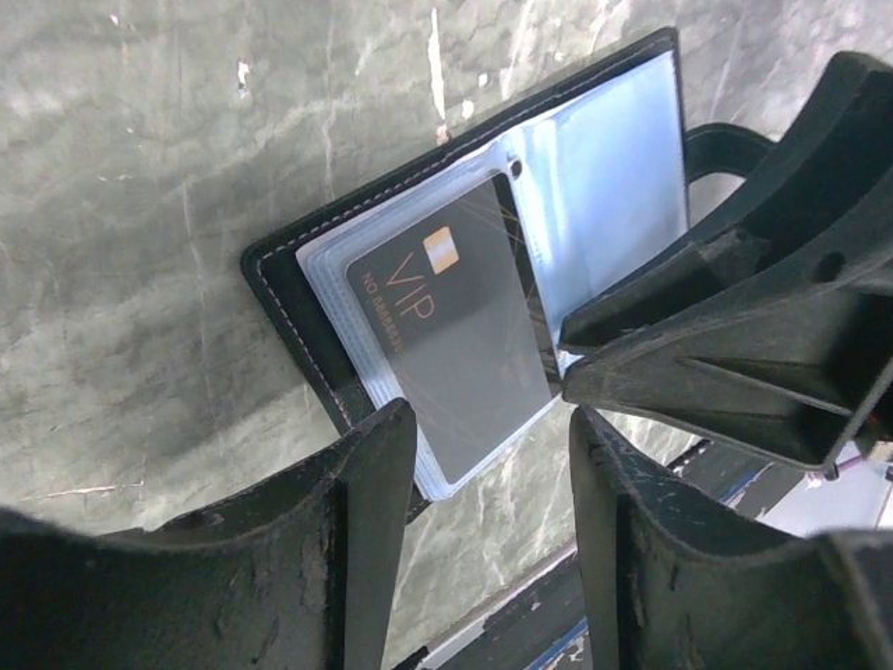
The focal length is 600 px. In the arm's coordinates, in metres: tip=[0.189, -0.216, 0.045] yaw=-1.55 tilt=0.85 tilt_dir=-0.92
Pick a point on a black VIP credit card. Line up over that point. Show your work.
Black VIP credit card: at (444, 286)
Going straight down, the gripper lands at: (420, 366)
Gap right in the picture ≈ 0.008 m
Gap up in the picture ≈ 0.022 m
Picture right, in the arm's axes = (cos(yaw), sin(yaw)) = (cos(-1.55), sin(-1.55)) = (0.021, -1.000)
Picture up, in the arm's axes = (-sin(yaw), cos(yaw)) = (1.000, 0.021)
Move = gap right * picture right + gap up * picture up = 0.008 * (0.021, -1.000) + 0.022 * (1.000, 0.021) = (0.022, -0.008) m
Target = tip + move = (0.189, -0.216) + (0.022, -0.008) = (0.211, -0.224) m
Length of the move = sqrt(0.022^2 + (-0.008)^2) = 0.023 m
Lined up already (within 0.02 m)? 0.023 >= 0.02, so no
